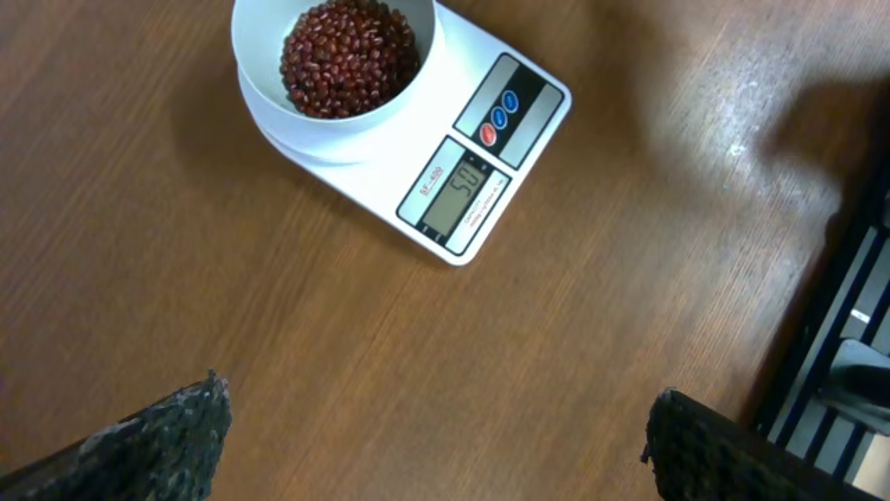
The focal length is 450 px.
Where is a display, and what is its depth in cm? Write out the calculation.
Location: (462, 187)
Edge pixels: (433, 229), (474, 167)
Apparent span = √((474 − 433)² + (229 − 167)²) = 74 px
True span ≈ 5.2 cm
Distance from the camera = focal length × true span / apparent span = 450 × 5.2 / 74 = 31.6 cm
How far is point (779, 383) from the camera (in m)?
0.307
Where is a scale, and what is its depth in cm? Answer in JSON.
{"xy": [455, 148], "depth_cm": 31.6}
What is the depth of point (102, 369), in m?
0.324
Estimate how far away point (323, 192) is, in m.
0.336
